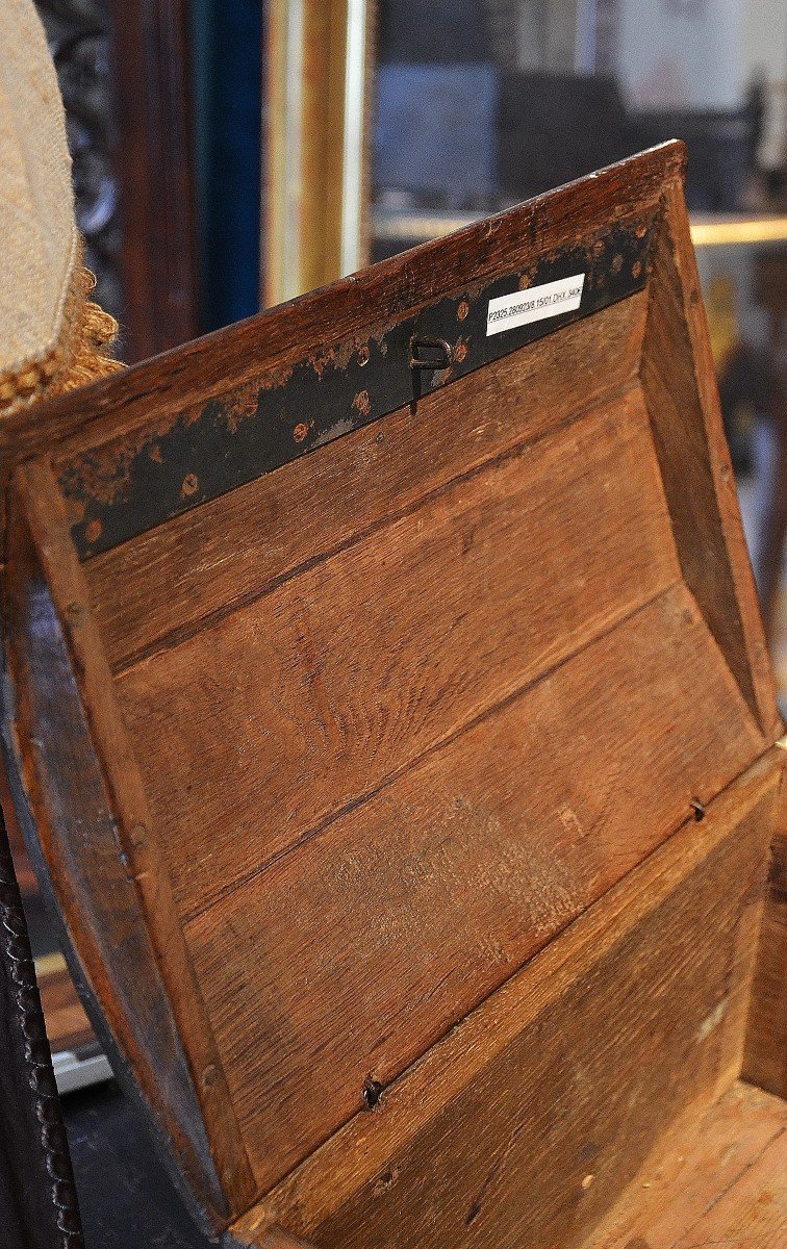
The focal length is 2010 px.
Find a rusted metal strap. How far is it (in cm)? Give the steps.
Location: (333, 389)
Edge pixels: (74, 510), (649, 245)
Size in the image = √((649 - 74)² + (510 - 245)²) = 633 px
Real size ≈ 30.5 cm
Distance from the camera = focal length × real size / size in the image = 2010 × 30.5 / 633 = 96.8 cm
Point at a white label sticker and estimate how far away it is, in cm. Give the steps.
Location: (535, 304)
Edge pixels: (486, 321), (583, 285)
Size in the image = √((583 - 486)² + (321 - 285)²) = 103 px
Real size ≈ 5.7 cm
Distance from the camera = focal length × real size / size in the image = 2010 × 5.7 / 103 = 111.2 cm
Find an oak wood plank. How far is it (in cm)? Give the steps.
Location: (461, 875)
Edge pixels: (231, 1075), (716, 651)
Size in the image = √((716 - 231)² + (1075 - 651)²) = 644 px
Real size ≈ 34.2 cm
Distance from the camera = focal length × real size / size in the image = 2010 × 34.2 / 644 = 106.7 cm
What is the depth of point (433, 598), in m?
1.084
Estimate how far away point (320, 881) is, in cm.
100.2
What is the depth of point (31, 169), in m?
0.874
